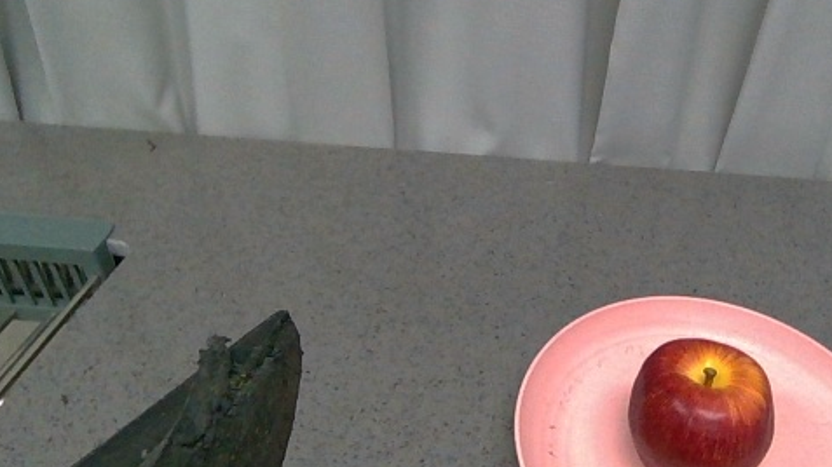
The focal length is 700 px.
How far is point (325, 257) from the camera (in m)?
0.564
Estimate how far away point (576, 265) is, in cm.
56.7
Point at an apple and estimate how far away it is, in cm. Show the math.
Pixel: (700, 401)
Edges: (628, 418), (773, 418)
Apparent size = 773 − 628 = 145 px
Physical size ≈ 7.4 cm
Depth = focal length × physical size / apparent size = 700 × 7.4 / 145 = 35.7 cm
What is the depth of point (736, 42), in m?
0.639
